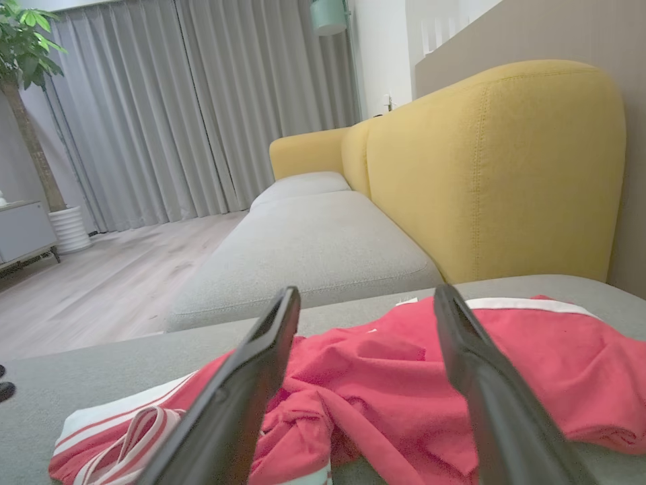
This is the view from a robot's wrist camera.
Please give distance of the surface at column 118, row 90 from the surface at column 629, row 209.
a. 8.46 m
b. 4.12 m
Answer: b. 4.12 m
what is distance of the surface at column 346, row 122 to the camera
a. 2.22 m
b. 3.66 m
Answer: b. 3.66 m
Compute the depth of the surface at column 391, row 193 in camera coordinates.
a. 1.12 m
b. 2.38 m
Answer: a. 1.12 m
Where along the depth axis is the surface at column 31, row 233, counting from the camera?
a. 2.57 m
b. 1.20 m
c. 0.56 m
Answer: a. 2.57 m
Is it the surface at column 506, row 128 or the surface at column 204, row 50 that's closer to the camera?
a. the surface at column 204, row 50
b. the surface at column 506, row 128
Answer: b. the surface at column 506, row 128
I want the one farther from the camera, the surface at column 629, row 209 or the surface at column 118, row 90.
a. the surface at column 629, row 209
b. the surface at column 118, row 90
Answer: b. the surface at column 118, row 90
